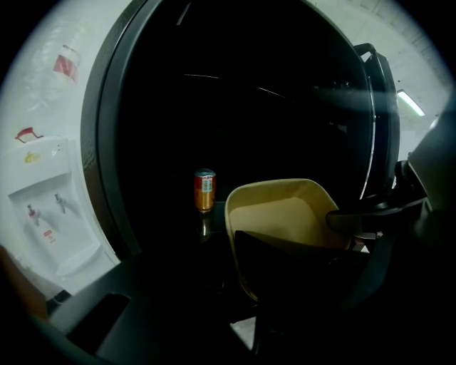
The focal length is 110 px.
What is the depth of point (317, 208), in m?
0.138
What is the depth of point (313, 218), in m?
0.139
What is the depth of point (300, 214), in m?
0.146
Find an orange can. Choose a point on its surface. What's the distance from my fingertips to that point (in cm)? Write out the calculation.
Where the fingertips would meet: at (236, 229), depth ≈ 11.0 cm
Orange can: at (204, 177), depth ≈ 26.8 cm
Forward = object depth − fingertip depth = 26.8 − 11.0 = 15.8 cm
Right of the fingertips ≈ -6.9 cm
Down from the fingertips ≈ -6.1 cm
Straight-line distance = √(forward² + right² + down²) = √(15.8² + (-6.9)² + (-6.1)²) = 18.3 cm
